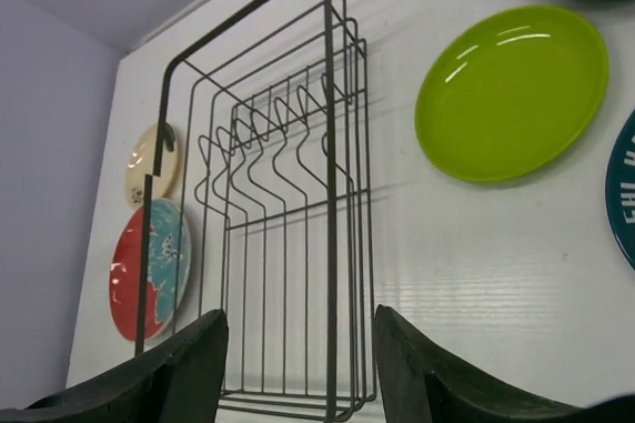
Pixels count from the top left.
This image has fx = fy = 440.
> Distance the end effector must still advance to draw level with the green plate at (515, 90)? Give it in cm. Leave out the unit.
25.4
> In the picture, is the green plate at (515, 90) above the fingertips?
yes
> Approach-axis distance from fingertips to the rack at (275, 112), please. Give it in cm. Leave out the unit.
40.8
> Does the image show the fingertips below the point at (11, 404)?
no
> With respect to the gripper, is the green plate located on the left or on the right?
right
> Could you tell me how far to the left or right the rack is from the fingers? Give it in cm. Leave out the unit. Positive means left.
4.3
